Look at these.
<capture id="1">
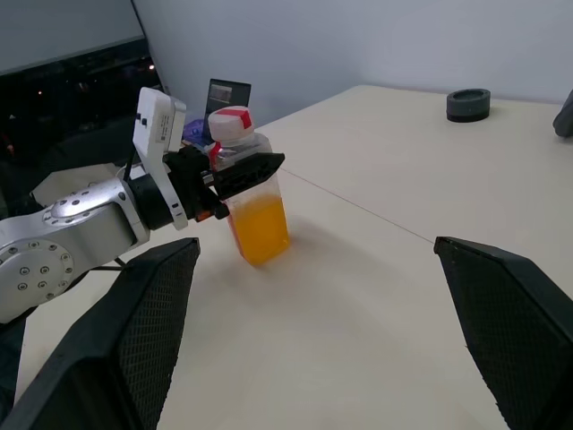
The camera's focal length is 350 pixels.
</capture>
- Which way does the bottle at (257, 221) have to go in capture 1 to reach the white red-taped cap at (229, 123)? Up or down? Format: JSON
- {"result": "up"}
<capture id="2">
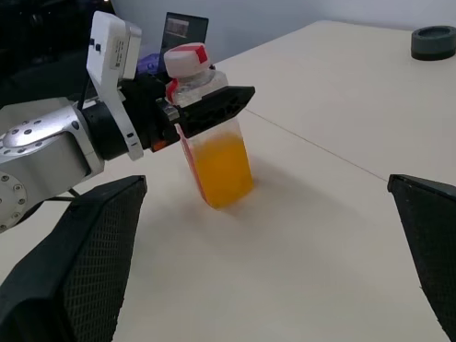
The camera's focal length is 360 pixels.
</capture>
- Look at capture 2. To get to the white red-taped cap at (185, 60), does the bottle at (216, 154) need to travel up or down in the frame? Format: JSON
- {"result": "up"}
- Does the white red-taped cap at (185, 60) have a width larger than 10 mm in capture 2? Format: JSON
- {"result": true}
